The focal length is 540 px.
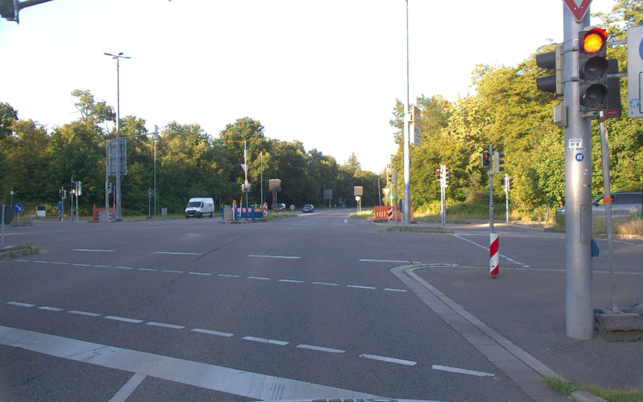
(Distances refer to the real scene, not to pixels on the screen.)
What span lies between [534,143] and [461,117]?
20071 mm

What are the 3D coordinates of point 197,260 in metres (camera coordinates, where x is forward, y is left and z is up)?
(13.28, 3.18, -1.47)

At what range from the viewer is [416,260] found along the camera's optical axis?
12.9 m

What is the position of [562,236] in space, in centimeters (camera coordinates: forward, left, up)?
(1913, -834, -129)

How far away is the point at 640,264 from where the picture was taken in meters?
11.9

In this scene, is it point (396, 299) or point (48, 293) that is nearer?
point (396, 299)

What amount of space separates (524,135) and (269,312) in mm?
48885

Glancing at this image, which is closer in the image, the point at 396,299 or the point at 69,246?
the point at 396,299

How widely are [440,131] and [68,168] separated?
48.1 m

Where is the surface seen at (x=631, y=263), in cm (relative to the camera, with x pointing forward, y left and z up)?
(1194, -673, -139)

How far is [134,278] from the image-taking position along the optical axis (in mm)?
10501

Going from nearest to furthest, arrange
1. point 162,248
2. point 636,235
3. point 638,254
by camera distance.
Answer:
point 638,254
point 162,248
point 636,235

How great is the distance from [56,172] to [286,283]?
63.4 meters

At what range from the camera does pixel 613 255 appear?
44.0 feet

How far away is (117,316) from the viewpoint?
710 cm

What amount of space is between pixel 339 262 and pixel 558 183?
34.2m

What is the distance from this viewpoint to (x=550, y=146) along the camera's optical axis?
140ft

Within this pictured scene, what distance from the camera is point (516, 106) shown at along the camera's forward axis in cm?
5248

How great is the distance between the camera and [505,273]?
425 inches

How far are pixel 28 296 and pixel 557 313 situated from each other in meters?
7.84

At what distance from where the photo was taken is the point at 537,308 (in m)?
7.44

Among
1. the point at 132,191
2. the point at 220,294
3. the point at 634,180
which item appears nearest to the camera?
the point at 220,294

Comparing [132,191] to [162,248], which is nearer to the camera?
[162,248]
